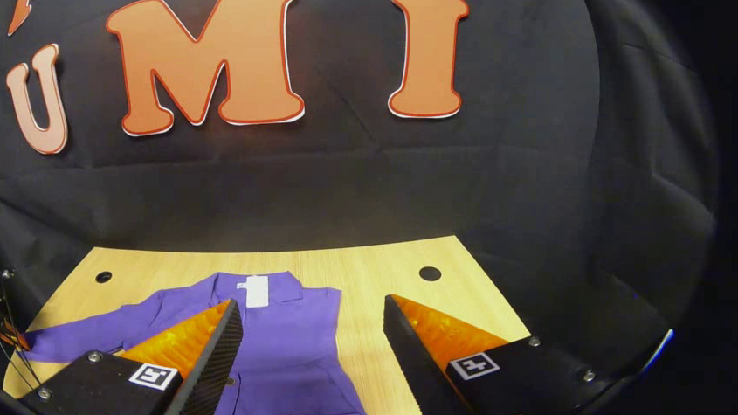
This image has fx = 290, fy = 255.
Q1. Please compare pixel (262,322) and pixel (297,197) and say which is nearer to the camera.
A1. Pixel (262,322).

Q2. From where this photo was taken, how far away is pixel (334,87)?
A2. 45 centimeters.

Q3. Between pixel (369,54) and pixel (155,195), what's closest to the camera?
A3. Pixel (369,54).

Q4. How far away from the viewer does pixel (320,395) sit?
A4. 33 centimeters.

Q5. Could you estimate how far pixel (269,358) is from the camera?
A5. 40 centimeters.

Q6. How far is pixel (334,87) located from pixel (320,395)?
A6. 57 centimeters.

